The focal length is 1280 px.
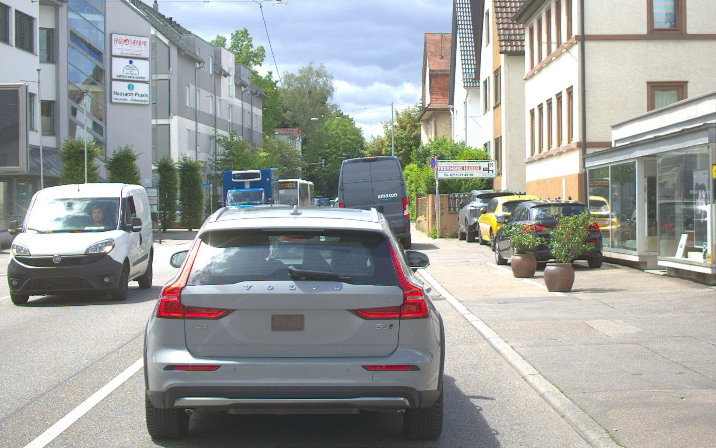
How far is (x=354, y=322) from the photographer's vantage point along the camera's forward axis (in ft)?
23.6

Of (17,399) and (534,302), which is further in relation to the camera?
(534,302)

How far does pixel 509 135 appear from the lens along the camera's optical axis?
53.2 m

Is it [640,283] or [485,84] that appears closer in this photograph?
[640,283]

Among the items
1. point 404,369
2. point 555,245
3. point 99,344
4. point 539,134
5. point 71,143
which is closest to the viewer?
point 404,369

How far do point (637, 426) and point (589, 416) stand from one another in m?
0.58

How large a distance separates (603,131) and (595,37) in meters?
2.52

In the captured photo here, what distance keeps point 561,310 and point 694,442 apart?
382 inches

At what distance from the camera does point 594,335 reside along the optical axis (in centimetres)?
1427

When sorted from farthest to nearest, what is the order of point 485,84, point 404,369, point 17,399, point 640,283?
point 485,84 > point 640,283 > point 17,399 > point 404,369

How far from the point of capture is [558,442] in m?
8.29

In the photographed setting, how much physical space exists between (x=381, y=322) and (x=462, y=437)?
1.61 metres

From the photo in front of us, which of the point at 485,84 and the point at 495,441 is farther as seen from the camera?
the point at 485,84

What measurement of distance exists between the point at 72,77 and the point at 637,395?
5026cm

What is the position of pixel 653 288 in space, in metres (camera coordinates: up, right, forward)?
(-1.11, 4.86, 20.83)

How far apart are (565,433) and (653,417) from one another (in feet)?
2.40

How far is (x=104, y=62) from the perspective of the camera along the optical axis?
191 ft

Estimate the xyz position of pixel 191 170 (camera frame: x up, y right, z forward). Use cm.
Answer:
(271, -912, 7079)

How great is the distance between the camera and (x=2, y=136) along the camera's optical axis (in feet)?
135

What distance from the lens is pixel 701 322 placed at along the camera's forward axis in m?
15.4

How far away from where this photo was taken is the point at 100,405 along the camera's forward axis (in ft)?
31.4

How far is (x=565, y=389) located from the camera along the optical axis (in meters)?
10.2

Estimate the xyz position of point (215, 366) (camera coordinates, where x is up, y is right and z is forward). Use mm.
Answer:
(-814, -785, 7152)
